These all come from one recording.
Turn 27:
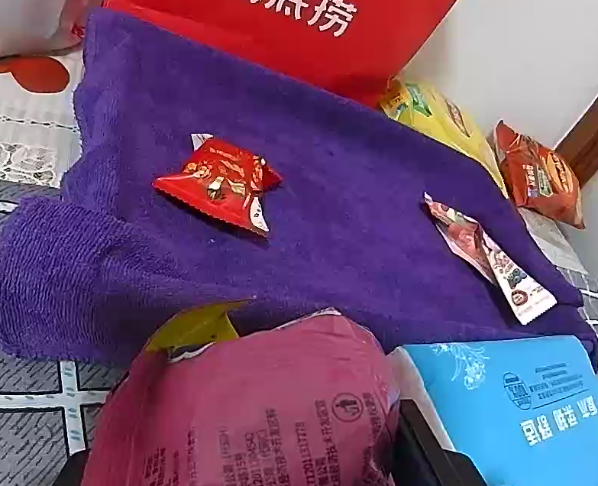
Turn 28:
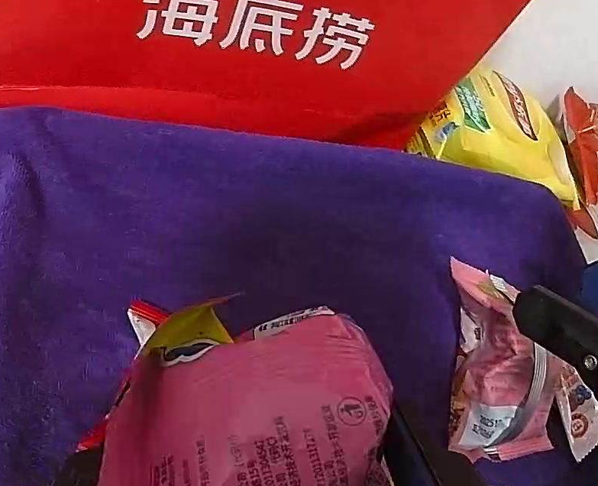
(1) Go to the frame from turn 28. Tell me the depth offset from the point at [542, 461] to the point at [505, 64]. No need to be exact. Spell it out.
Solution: One hundred eighty-two millimetres.
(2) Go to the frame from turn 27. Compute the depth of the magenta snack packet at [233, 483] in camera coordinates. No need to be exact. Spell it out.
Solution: Seventy-one millimetres.
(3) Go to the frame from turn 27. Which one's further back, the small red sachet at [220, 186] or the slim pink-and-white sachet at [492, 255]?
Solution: The slim pink-and-white sachet.
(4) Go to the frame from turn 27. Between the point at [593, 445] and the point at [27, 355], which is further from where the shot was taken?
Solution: The point at [593, 445].
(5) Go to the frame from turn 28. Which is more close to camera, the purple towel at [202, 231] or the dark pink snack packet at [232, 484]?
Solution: The dark pink snack packet.
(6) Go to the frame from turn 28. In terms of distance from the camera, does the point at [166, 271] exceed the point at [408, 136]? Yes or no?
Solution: No.
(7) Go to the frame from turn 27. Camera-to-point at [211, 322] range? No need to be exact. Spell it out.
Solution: One hundred twenty-six millimetres.
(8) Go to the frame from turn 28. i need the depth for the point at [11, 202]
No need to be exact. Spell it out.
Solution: One hundred fifty millimetres.
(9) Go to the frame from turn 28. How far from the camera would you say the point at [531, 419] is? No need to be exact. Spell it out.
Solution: One hundred eighty-four millimetres.
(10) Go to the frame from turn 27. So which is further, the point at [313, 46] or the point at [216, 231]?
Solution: The point at [313, 46].
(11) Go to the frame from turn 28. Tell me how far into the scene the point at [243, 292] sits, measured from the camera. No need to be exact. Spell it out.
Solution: Two hundred one millimetres.
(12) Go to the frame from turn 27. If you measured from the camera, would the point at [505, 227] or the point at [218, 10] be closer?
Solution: The point at [218, 10].
